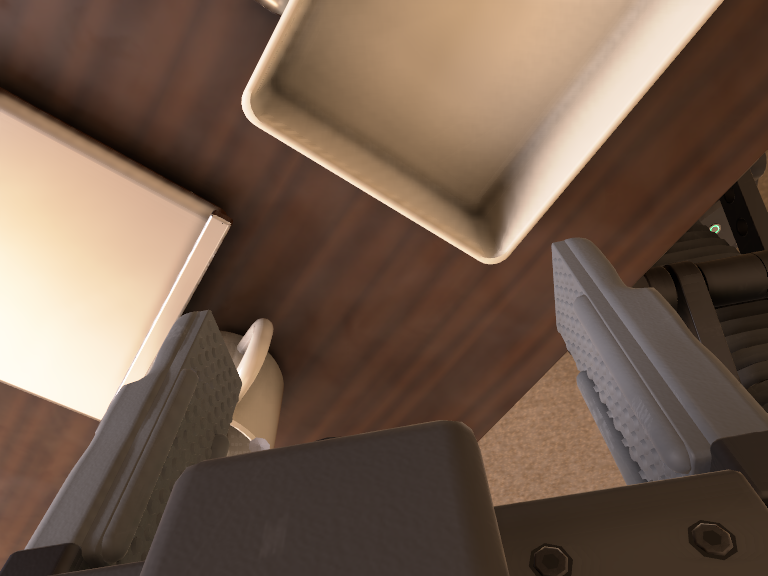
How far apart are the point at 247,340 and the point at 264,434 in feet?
0.187

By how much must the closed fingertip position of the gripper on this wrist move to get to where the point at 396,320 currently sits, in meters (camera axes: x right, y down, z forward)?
(0.007, 0.012, 0.194)

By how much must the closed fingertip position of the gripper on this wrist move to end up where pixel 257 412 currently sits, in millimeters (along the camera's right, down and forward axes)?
(-72, 62, 152)

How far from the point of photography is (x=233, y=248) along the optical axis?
1.065 ft

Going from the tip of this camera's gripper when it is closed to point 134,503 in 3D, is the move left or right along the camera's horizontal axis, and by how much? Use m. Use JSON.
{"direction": "left", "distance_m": 0.046}

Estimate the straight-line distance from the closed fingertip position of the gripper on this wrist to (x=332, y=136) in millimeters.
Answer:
144

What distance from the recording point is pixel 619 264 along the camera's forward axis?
33.6cm

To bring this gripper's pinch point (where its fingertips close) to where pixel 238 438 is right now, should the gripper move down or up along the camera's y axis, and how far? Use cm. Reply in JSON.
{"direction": "down", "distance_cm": 9.4}

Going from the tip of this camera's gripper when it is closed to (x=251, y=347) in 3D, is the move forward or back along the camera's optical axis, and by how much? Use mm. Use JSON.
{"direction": "forward", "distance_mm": 135}

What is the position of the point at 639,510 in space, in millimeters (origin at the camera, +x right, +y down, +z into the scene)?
(30, 27, 66)

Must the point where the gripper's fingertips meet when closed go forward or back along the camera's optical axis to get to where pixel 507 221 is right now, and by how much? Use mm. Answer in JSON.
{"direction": "forward", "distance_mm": 117}

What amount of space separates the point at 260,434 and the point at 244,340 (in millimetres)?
59

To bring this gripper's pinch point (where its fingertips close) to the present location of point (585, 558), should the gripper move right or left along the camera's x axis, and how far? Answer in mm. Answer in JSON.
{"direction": "right", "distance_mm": 22}

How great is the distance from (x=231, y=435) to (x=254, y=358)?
4.59 inches

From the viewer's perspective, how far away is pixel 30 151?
0.274 meters

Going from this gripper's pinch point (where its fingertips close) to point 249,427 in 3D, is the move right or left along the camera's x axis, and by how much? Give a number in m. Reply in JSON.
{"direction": "left", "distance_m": 0.073}

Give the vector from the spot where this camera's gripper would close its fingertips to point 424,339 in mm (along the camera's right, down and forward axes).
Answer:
(26, 25, 202)

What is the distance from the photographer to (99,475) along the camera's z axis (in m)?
0.104

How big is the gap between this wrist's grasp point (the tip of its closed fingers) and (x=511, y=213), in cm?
14.1

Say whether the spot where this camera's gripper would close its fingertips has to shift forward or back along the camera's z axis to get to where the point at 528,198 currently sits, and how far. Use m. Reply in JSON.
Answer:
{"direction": "forward", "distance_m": 0.109}
